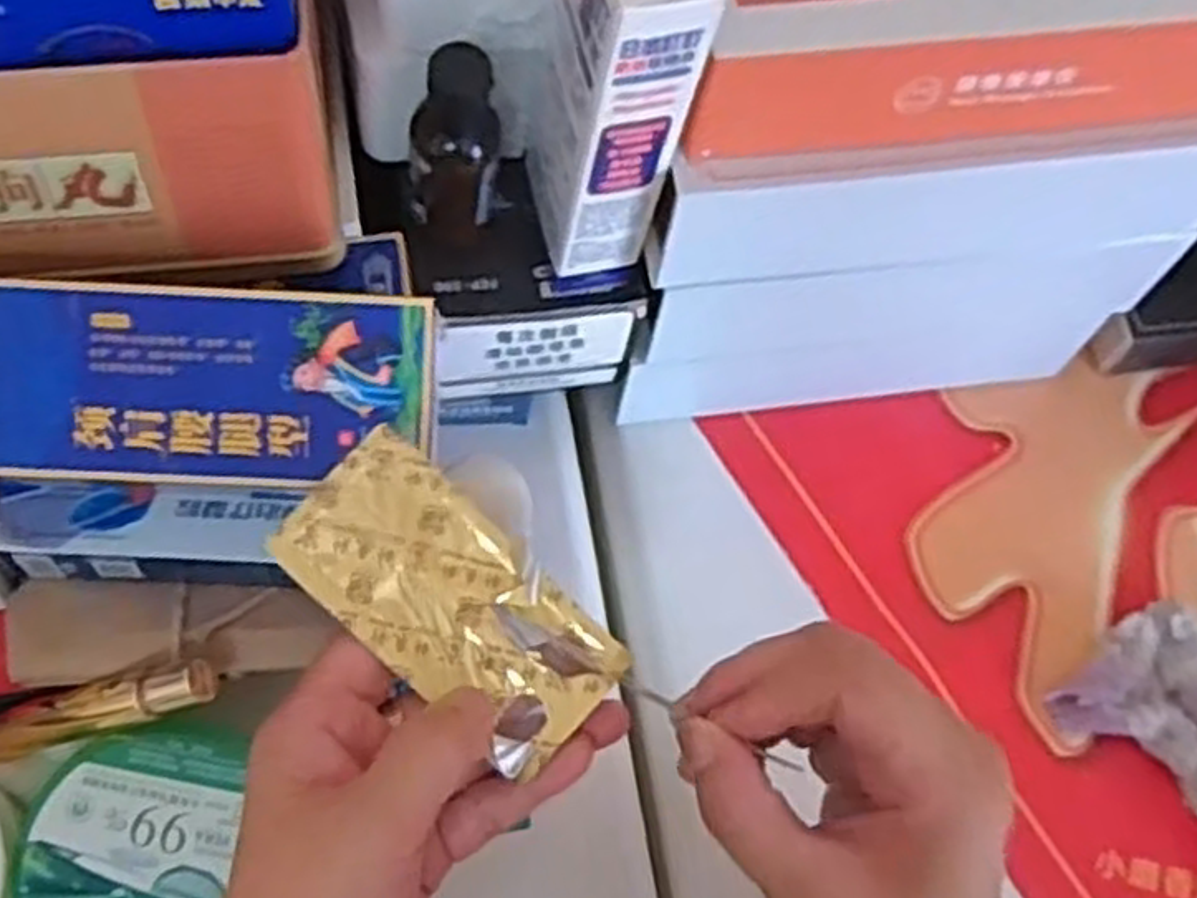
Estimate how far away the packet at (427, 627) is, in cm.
32.5
